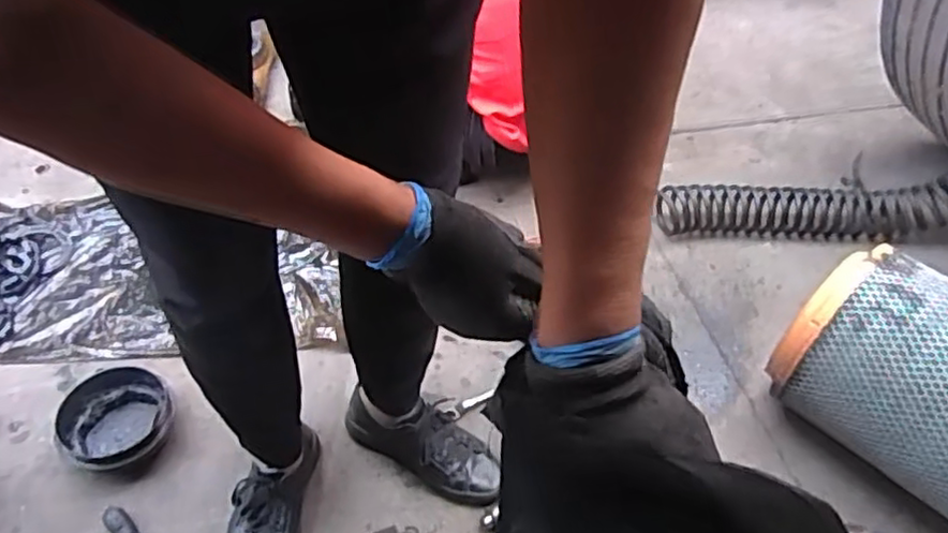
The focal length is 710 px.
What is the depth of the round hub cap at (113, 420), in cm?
106.0
